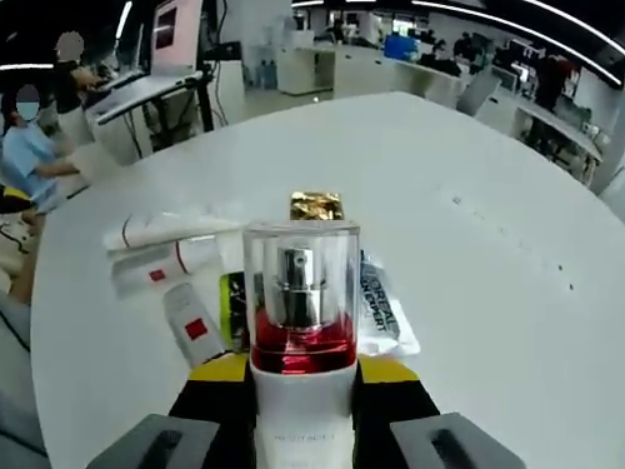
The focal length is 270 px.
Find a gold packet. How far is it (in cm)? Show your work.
Position in the image: (308, 205)
Opposite edges: (291, 205), (341, 205)
Span in pixels = 341 − 291 = 50 px
Physical span ≈ 6.4 cm
Depth = focal length × physical span ÷ span in pixels = 270 × 6.4 ÷ 50 = 34.6 cm
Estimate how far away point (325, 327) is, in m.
0.08
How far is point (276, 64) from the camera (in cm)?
306.0
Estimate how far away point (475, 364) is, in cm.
18.2
